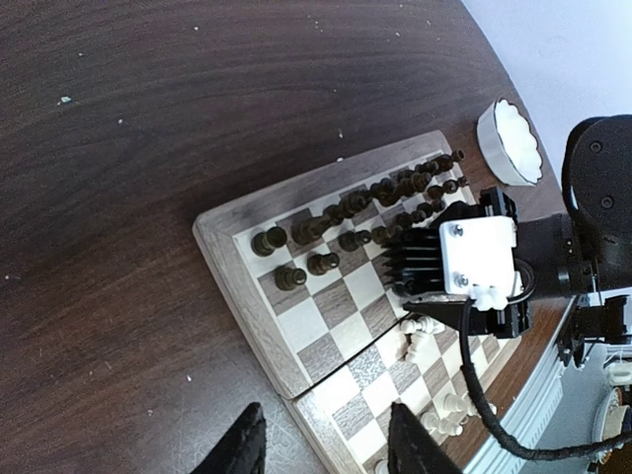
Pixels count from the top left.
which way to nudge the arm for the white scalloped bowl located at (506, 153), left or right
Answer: right
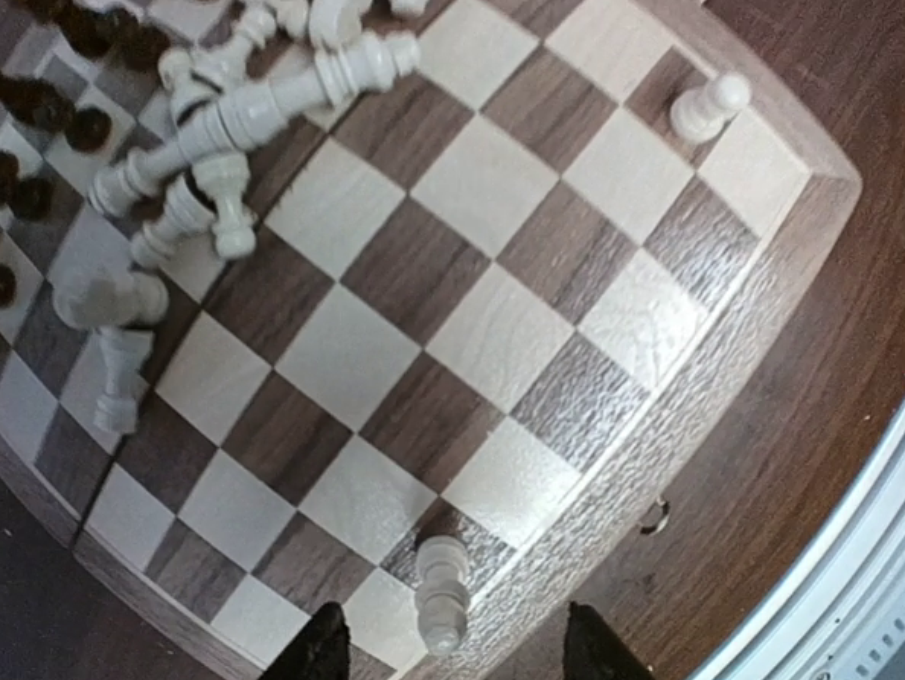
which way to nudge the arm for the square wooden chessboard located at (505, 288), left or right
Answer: right
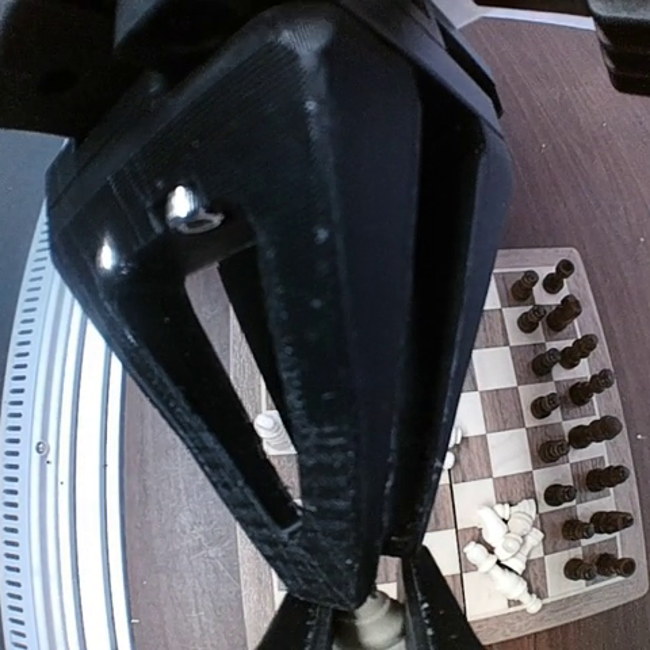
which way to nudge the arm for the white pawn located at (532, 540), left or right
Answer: right
